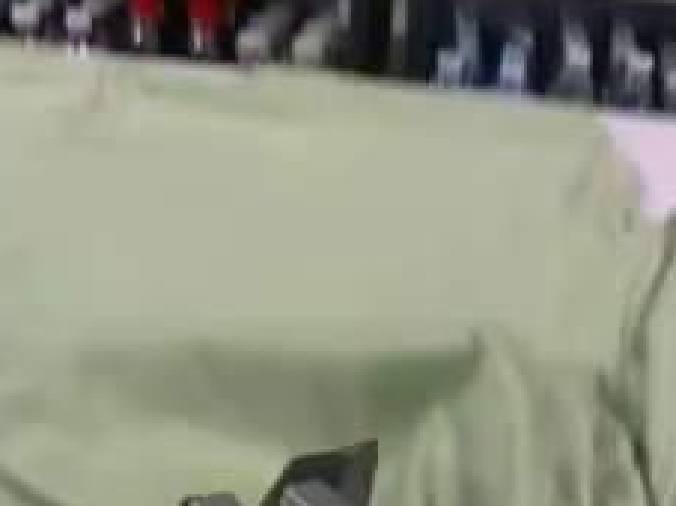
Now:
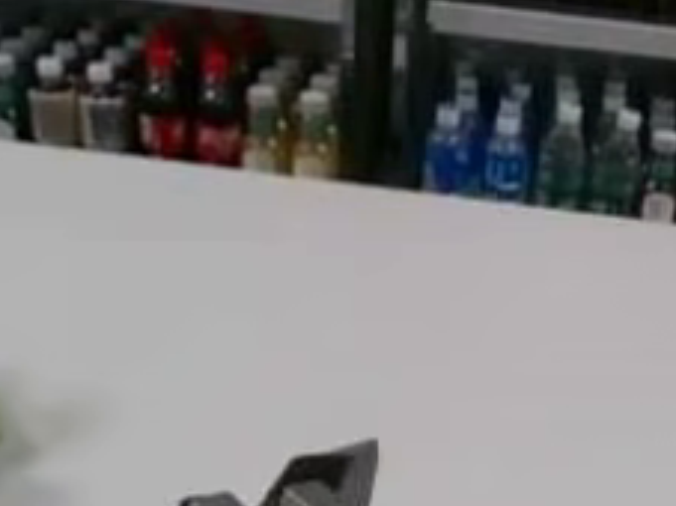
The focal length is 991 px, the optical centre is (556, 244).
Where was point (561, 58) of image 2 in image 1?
[566, 4]
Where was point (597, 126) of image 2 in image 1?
[606, 70]
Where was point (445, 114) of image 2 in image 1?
[446, 61]
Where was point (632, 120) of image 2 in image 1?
[643, 64]
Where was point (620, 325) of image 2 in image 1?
out of view
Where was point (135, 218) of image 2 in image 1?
[128, 118]
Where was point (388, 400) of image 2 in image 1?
[435, 299]
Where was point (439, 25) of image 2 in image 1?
out of view
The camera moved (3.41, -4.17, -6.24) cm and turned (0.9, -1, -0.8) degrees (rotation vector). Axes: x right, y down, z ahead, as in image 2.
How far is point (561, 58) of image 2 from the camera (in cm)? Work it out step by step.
In image 1: (566, 4)
Lens distortion: small
Corrected for the turn = (566, 4) rotated by (-0.9, 1, 0.8) degrees = (586, 21)
Shift in y = 21 - 58 = -37 px
Pixels from centre = 21 - 244 = -223 px
Depth = (focal length * move down - pixels from centre * move ahead) / shift = (991 * (-4.17) - (-223) * (-6.24)) / (-37) = (-4132.47 - 1391.52) / (-37) = -5523.99 / (-37) = 149.3 cm
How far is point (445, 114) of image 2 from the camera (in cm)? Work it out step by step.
In image 1: (446, 61)
Lens distortion: small
Corrected for the turn = (446, 61) rotated by (-0.9, 1, 0.8) degrees = (466, 76)
Shift in y = 76 - 114 = -38 px
Pixels from centre = 76 - 244 = -168 px
Depth = (focal length * move down - pixels from centre * move ahead) / shift = (991 * (-4.17) - (-168) * (-6.24)) / (-38) = (-4132.47 - 1048.32) / (-38) = -5180.79 / (-38) = 136.3 cm
